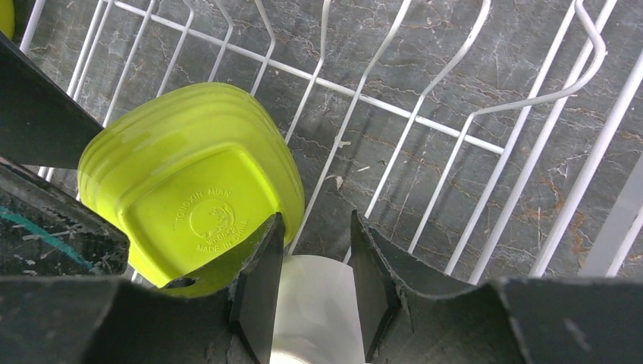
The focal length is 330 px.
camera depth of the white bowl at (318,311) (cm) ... 15
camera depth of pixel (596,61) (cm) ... 18
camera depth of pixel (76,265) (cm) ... 9
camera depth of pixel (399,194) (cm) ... 20
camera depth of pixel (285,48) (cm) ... 22
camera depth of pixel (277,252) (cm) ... 12
